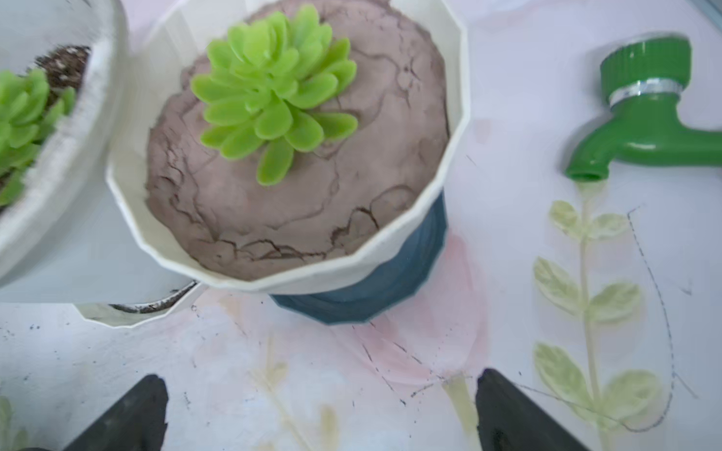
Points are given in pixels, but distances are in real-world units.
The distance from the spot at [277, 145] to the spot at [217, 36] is 0.07 m.
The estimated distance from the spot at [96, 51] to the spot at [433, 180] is 0.13 m.
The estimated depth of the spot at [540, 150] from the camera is 0.23 m.
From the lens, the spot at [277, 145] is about 0.12 m away.
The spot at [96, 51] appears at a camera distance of 0.10 m.
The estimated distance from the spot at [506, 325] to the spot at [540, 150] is 0.11 m.
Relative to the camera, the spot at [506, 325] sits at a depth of 0.21 m.
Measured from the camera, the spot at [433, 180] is 0.11 m away.
